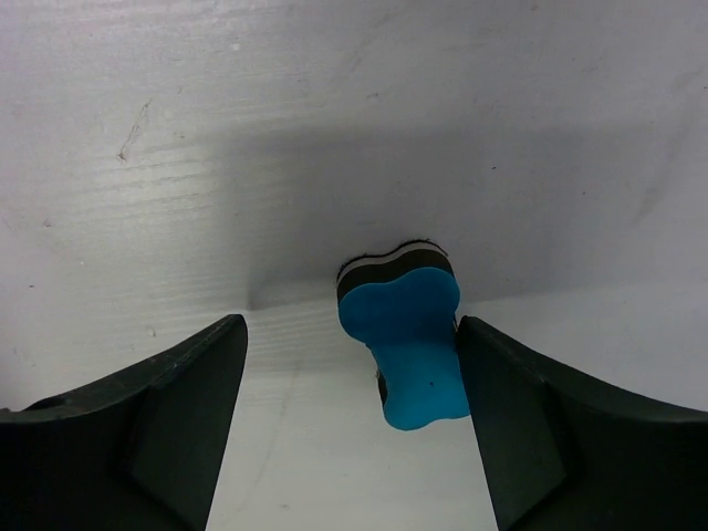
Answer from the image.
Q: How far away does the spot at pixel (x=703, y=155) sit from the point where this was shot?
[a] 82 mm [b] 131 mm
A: [b] 131 mm
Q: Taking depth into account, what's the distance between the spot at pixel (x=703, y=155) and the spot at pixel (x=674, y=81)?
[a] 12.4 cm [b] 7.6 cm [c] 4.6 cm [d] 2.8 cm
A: [d] 2.8 cm
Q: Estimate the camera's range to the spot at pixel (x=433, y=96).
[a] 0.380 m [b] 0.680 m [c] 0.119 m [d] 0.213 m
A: [c] 0.119 m
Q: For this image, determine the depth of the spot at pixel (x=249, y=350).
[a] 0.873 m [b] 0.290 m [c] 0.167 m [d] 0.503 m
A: [c] 0.167 m
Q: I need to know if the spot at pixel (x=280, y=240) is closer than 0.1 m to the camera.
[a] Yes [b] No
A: [b] No
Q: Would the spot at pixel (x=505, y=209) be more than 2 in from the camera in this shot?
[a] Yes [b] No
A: [a] Yes
